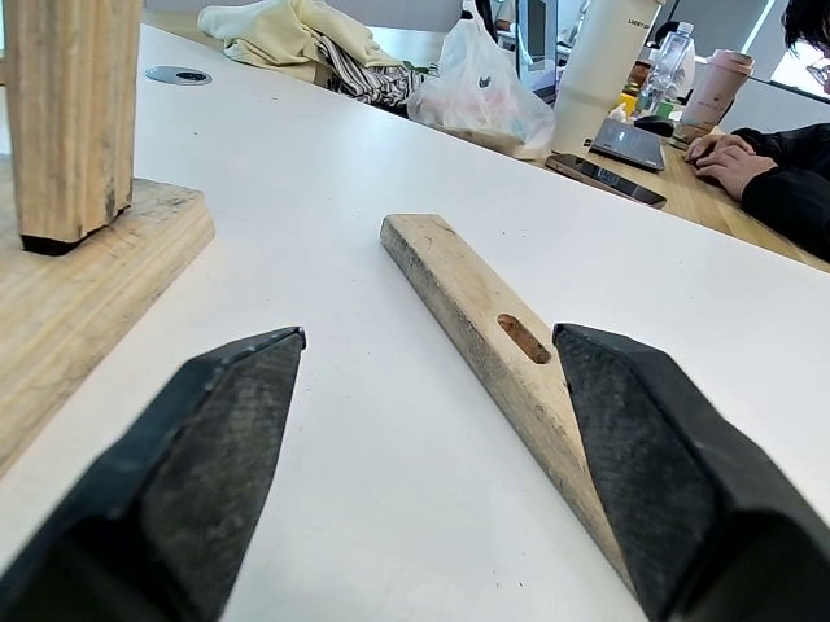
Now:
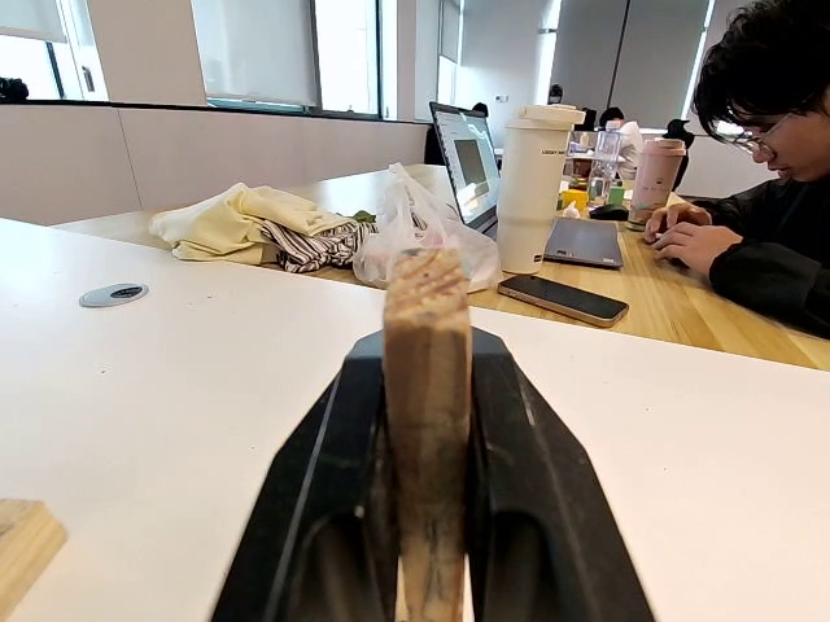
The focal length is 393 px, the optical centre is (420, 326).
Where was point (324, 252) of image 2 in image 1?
[377, 88]
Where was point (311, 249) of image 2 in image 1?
[365, 81]
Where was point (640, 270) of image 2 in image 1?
[677, 179]
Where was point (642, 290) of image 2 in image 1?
[678, 195]
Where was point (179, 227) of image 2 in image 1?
[236, 22]
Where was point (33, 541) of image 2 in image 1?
[199, 219]
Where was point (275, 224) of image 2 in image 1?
[333, 43]
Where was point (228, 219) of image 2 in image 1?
[289, 24]
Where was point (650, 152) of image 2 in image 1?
[718, 63]
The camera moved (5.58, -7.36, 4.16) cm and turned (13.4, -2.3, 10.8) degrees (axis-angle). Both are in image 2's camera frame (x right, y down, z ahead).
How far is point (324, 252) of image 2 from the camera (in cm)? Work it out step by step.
Match in image 1: (377, 88)
Lens distortion: small
Without the rotation = (377, 88) rotated by (-13.4, 2.3, -10.8) degrees = (365, 209)
Parallax in y = 209 − 252 = -43 px
Pixels from centre = 209 − 326 = -117 px
Depth = (focal length × move down − pixels from centre × move ahead) ÷ parallax = (393 × (-7.36) − (-117) × 4.16) ÷ (-43) = (-2892.48 − (-486.72)) ÷ (-43) = -2405.76 ÷ (-43) = 55.9 cm
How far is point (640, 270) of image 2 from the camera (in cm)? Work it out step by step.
Match in image 1: (677, 179)
Lens distortion: small
Without the rotation = (677, 179) rotated by (-13.4, 2.3, -10.8) degrees = (658, 230)
Parallax in y = 230 − 270 = -40 px
Pixels from centre = 230 − 326 = -96 px
Depth = (focal length × move down − pixels from centre × move ahead) ÷ parallax = (393 × (-7.36) − (-96) × 4.16) ÷ (-40) = (-2892.48 − (-399.36)) ÷ (-40) = -2493.12 ÷ (-40) = 62.3 cm
